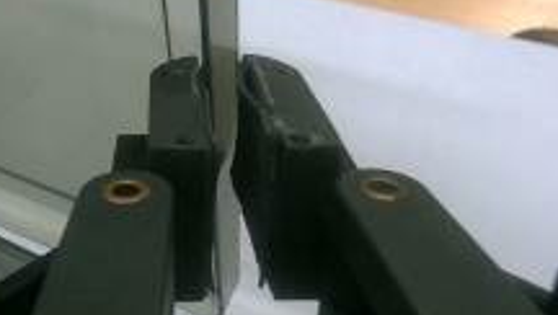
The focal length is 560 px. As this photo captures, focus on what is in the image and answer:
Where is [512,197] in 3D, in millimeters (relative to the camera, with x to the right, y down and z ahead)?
(80, 13, 215)

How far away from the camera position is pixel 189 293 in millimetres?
85

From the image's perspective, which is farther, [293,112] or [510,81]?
[510,81]

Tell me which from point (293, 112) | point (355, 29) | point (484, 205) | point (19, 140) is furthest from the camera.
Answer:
point (355, 29)

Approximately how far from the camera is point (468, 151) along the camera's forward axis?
0.23 meters

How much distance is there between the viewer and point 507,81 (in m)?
0.25

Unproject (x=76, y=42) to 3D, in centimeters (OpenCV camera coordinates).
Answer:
(-4.6, -2.6, 12.1)

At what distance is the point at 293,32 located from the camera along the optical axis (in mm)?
274

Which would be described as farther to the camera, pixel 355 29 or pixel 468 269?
pixel 355 29

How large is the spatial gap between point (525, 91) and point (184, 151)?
0.675 feet

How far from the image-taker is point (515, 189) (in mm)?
217

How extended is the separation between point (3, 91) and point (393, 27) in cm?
18.9

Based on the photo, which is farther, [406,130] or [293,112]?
[406,130]

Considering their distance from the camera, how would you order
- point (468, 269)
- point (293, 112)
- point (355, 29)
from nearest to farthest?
1. point (468, 269)
2. point (293, 112)
3. point (355, 29)

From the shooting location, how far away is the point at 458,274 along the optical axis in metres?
0.07

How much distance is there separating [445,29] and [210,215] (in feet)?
0.73

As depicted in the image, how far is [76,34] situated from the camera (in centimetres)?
11.9

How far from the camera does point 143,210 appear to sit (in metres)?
0.07

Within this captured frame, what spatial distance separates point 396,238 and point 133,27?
0.07 meters

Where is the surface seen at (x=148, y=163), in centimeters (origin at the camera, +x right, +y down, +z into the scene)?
(-2.0, 0.1, 8.4)

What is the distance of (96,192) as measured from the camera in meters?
0.07

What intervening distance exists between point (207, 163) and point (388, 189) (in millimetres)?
25
